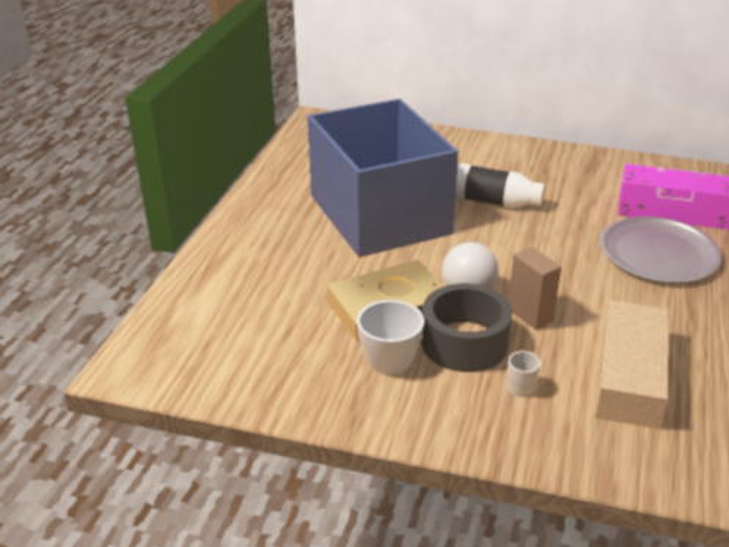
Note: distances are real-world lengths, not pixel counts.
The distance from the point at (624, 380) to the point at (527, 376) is 9.6 centimetres.
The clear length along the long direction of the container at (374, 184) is 15.8 centimetres.
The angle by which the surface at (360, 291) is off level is 0°.
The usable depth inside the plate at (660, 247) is 0.8 centimetres.
